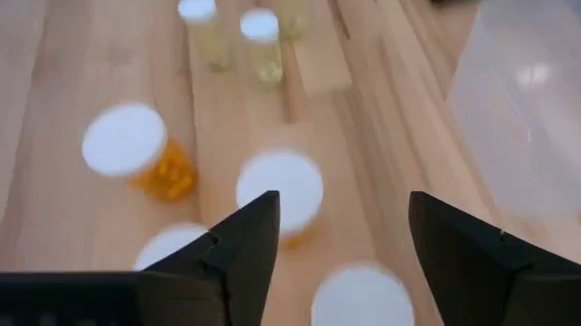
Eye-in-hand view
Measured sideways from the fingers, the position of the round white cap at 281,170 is 3.1 centimeters to the left.
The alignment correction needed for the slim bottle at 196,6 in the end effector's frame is 10.0 centimeters to the left and 7.0 centimeters up.
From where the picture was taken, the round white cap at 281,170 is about 17.1 centimeters away.
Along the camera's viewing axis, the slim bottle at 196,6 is 23.2 centimeters out.
